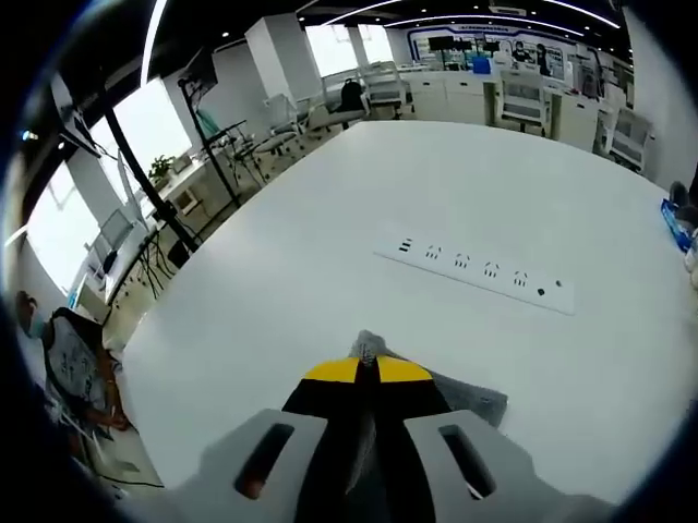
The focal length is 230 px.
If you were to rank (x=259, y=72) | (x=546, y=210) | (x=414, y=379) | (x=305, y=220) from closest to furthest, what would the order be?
(x=414, y=379) → (x=546, y=210) → (x=305, y=220) → (x=259, y=72)

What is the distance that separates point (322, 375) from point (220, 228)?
59.2 centimetres

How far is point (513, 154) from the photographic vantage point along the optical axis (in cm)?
44.9

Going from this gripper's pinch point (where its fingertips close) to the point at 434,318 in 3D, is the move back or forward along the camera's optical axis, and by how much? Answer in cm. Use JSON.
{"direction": "forward", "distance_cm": 12.1}

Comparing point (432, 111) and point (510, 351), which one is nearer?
point (510, 351)

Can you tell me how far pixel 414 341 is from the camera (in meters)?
0.236

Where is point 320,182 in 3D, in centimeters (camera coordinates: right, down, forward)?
(-10.1, -17.7, 54.1)

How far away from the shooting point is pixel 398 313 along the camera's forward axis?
265mm

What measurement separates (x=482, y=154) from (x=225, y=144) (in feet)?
7.177

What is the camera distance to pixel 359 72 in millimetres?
2007

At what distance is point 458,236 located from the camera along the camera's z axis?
320 millimetres

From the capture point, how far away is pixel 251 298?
33.8cm

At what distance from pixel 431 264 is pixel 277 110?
328.4 centimetres

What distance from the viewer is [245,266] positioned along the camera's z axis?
0.397 m

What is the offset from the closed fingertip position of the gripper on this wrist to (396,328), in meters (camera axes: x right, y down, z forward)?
(0.028, 0.028, 0.124)

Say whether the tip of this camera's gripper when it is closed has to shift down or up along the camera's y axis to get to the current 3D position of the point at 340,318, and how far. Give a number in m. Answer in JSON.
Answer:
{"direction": "down", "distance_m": 0.024}

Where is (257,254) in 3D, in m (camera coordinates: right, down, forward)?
(-0.197, -0.001, 0.411)

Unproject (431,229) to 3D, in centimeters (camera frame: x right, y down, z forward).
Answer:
(10.7, -3.9, 34.3)

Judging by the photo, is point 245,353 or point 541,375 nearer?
point 541,375

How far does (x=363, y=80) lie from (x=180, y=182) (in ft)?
7.056

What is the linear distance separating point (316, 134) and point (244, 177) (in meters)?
1.390

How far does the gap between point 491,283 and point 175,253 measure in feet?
7.919

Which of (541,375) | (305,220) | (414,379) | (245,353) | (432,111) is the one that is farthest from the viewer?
(432,111)

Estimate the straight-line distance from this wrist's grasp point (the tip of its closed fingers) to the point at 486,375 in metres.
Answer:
0.146

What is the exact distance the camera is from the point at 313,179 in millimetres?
569

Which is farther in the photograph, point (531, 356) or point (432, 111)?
point (432, 111)

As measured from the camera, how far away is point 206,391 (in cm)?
23.4
